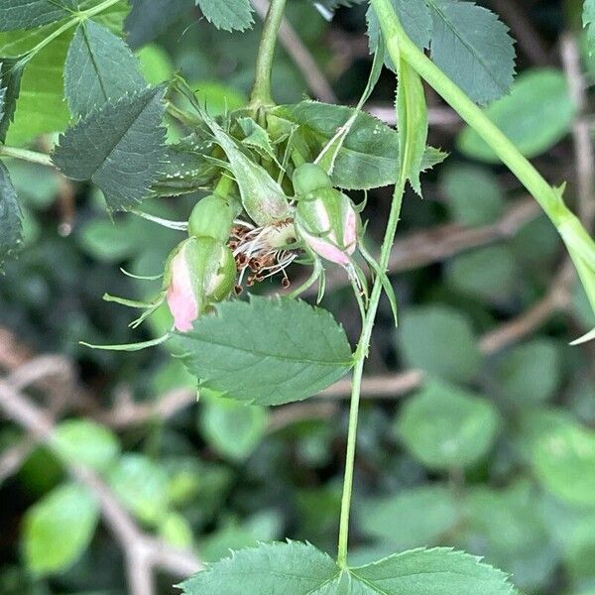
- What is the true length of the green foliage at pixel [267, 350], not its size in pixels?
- Approximately 0.03 m
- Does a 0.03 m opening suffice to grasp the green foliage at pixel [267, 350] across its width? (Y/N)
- Y
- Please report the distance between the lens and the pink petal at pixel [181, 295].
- Approximately 0.21 m
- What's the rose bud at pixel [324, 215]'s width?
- Approximately 0.01 m
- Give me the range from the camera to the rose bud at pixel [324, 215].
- Approximately 0.21 m
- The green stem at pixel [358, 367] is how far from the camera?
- Approximately 0.22 m
